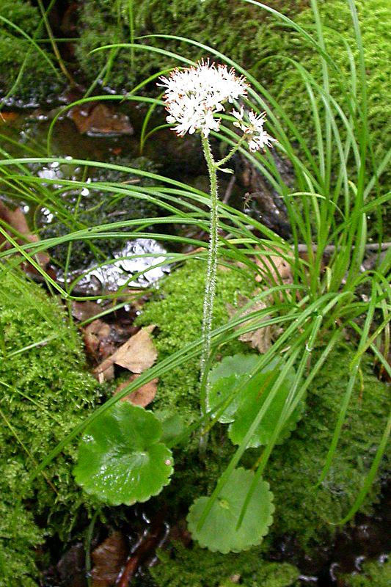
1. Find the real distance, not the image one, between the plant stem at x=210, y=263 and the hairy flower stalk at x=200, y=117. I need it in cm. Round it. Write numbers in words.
Eleven centimetres
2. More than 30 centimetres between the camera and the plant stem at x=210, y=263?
Yes
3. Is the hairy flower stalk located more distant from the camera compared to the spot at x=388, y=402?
No
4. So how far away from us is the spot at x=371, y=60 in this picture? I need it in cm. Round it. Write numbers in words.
Seventy-four centimetres
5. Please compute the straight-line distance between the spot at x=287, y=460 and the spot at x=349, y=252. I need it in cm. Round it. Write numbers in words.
Nineteen centimetres
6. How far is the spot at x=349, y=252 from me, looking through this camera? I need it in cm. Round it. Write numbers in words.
Sixty-three centimetres
